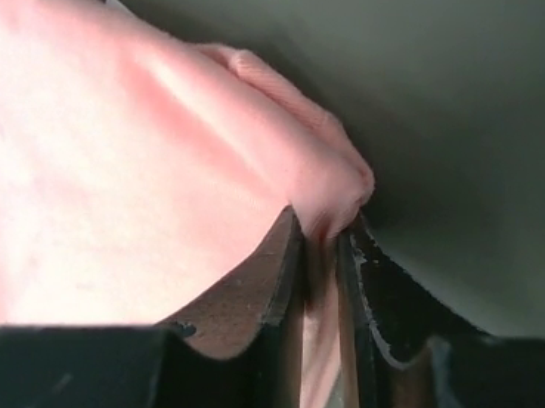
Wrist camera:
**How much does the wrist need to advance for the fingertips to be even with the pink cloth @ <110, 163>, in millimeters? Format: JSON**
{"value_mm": 27}

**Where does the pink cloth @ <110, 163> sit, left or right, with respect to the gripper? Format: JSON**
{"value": "left"}

